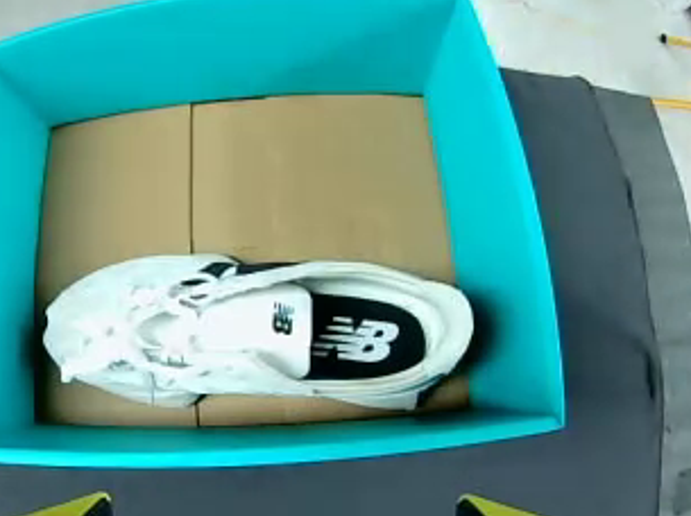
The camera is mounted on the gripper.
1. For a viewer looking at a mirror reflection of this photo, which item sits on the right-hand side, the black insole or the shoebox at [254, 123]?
the shoebox
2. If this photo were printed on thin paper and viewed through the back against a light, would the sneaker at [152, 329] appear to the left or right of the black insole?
right
